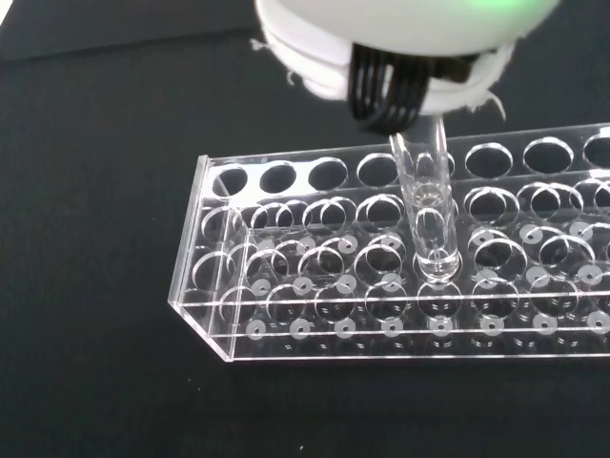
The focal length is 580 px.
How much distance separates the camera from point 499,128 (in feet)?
1.132

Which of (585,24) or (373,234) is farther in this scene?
(585,24)

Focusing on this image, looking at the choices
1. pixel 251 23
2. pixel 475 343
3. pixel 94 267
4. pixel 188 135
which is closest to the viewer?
pixel 475 343

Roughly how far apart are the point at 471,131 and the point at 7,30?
40.8cm

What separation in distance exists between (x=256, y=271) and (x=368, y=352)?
0.247 ft

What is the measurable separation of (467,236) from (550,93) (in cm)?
12.6

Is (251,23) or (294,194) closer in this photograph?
(294,194)

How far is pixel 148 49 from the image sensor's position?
0.453 metres

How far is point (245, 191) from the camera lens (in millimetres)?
288

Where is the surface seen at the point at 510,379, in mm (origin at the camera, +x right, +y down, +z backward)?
(93, 69, -269)

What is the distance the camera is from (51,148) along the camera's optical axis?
41.6 centimetres

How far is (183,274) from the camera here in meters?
0.259

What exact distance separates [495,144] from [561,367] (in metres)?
0.106

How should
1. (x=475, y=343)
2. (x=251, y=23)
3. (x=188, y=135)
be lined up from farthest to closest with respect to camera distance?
1. (x=251, y=23)
2. (x=188, y=135)
3. (x=475, y=343)

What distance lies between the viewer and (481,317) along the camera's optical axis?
28.2cm

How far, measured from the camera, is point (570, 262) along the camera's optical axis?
0.916ft

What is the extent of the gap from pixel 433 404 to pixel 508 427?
0.033m

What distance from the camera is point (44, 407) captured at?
1.018 feet

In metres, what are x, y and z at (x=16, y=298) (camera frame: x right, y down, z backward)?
(-0.174, 0.041, -0.353)

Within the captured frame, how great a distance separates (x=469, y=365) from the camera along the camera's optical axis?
0.905 ft

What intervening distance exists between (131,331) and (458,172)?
19.7 cm

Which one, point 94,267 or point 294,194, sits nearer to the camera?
point 294,194

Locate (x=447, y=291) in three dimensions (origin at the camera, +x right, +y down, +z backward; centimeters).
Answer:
(6.5, 2.9, -27.1)
